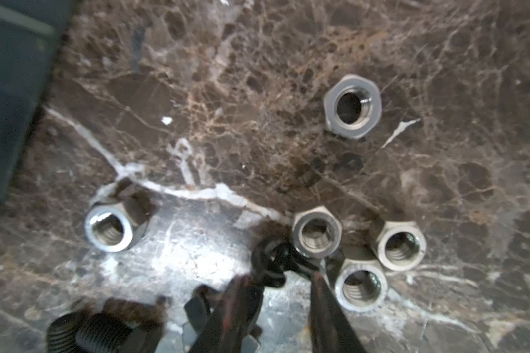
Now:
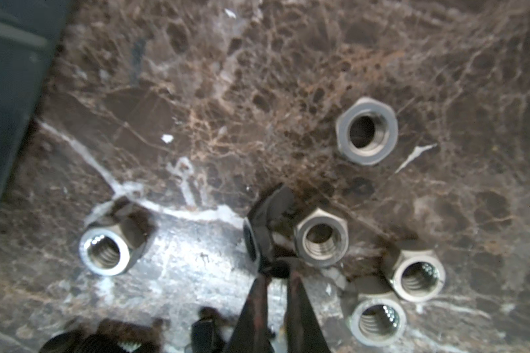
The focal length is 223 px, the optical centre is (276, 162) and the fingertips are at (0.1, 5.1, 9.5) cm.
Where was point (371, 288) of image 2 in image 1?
[356, 256]
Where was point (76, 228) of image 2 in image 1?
[82, 210]
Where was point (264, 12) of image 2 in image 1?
out of view
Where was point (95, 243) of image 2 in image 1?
[100, 220]
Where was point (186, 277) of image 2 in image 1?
[187, 254]
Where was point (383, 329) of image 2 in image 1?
[367, 296]
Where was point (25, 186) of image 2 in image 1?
[33, 170]
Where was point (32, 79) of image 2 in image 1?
[39, 68]
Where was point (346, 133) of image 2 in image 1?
[333, 108]
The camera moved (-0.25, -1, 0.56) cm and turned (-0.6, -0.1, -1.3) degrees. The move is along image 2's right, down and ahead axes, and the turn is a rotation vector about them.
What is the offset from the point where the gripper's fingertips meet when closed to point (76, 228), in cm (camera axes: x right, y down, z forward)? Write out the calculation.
Match in image 1: (82, 210)
Lens distortion: small
Corrected for the turn = (82, 210) rotated by (0.6, 0.1, 1.3) degrees = (82, 203)
Shift in y = 203 - 228 = -25 px
Pixels from centre = 203 - 162 = 41 px
Depth = (focal length * move down - pixels from centre * move ahead) / shift = (223 * (-1) - 41 * 0.56) / (-25) = (-223 - 22.96) / (-25) = -245.96 / (-25) = 9.8 cm
Right of the camera = (x - centre x) * depth / focal length = (76 - 276) * 9.8 / 223 = -8.8 cm
Down from the camera = (y - centre y) * depth / focal length = (228 - 162) * 9.8 / 223 = 2.9 cm
Offset = (right, down, depth) - fingertips = (-8.8, 2.9, 9.8) - (0.1, 5.1, 9.5) = (-8.9, -2.2, 0.3) cm
Between the fingers? no
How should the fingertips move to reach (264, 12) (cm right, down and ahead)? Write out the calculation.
Match in image 1: out of view, so can't triangulate
Estimated depth ≈ 8.3 cm
Right of the camera ≈ -0.5 cm
Down from the camera ≈ -5.2 cm
Offset = (right, down, depth) - fingertips = (-0.5, -5.2, 8.3) - (0.1, 5.1, 9.5) = (-0.6, -10.3, -1.2) cm
Between the fingers? no
